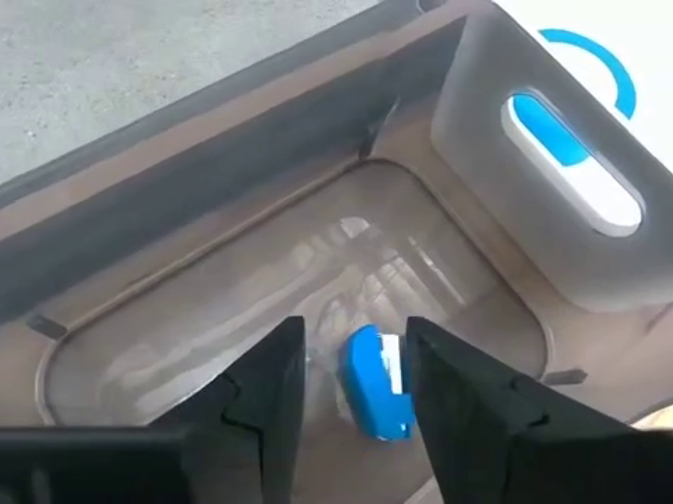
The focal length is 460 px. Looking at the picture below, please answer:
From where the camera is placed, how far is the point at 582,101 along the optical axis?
5.30 inches

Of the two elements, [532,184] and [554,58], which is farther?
[532,184]

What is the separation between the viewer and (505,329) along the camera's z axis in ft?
0.62

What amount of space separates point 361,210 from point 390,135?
0.04 meters

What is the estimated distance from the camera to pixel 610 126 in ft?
0.43

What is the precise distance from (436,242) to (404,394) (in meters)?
0.07

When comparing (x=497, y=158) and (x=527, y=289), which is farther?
(x=527, y=289)

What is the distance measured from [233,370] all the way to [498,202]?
14.6 cm

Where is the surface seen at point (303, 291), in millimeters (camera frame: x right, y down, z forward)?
(-13, 16, 182)

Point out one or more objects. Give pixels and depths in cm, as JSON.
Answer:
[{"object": "grey bin", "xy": [218, 322], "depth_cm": 17.3}]

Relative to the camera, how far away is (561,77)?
136 mm

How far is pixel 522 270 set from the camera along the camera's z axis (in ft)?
0.65

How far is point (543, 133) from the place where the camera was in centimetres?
16.2

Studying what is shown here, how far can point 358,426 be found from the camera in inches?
6.58

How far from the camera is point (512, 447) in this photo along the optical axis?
6.1cm

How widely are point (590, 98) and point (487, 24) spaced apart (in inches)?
1.59

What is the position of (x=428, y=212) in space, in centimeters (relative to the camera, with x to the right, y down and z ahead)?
(4.0, -1.8, 20.3)

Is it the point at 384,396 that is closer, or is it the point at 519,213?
the point at 384,396
